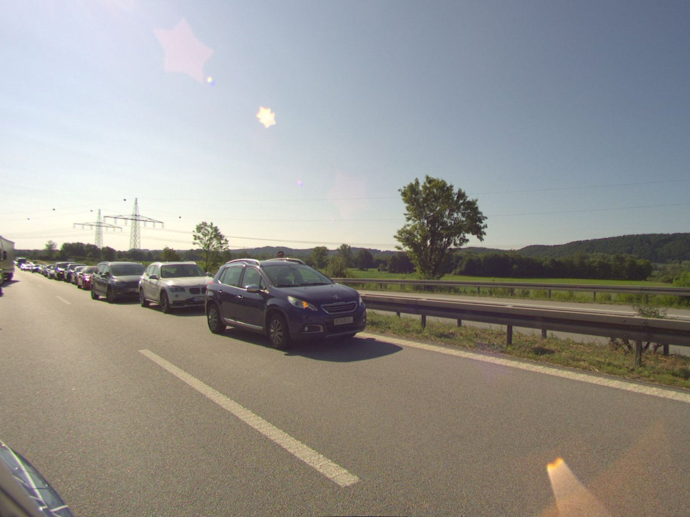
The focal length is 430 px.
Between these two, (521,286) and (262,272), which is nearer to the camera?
(262,272)

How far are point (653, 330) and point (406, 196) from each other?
28.7 meters

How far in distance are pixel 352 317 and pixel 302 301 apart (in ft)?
3.00

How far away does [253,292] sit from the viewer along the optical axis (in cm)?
771

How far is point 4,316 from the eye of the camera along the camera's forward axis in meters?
13.9

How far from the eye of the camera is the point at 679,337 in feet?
16.3

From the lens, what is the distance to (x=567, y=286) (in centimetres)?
1905

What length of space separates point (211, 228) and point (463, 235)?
50.3 meters

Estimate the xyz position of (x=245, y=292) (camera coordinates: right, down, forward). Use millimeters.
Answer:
(-1877, 626, 8236)

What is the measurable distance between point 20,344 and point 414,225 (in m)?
26.3

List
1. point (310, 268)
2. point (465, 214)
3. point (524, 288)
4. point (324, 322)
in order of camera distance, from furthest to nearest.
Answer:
point (465, 214), point (524, 288), point (310, 268), point (324, 322)

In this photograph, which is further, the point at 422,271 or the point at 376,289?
the point at 422,271

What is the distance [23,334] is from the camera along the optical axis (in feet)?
32.5

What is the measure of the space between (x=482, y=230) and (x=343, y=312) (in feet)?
81.1

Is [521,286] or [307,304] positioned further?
[521,286]

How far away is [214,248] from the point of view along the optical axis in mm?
71596

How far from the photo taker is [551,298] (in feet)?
63.7

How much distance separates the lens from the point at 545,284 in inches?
781

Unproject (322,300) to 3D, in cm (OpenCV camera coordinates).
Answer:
(-36, 68, 720)

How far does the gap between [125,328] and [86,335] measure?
1.15 m

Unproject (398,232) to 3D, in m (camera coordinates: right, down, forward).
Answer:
(3.97, -1.89, 31.58)

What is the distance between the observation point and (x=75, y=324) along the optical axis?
11.3 meters

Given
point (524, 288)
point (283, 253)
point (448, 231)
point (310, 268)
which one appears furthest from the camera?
point (448, 231)
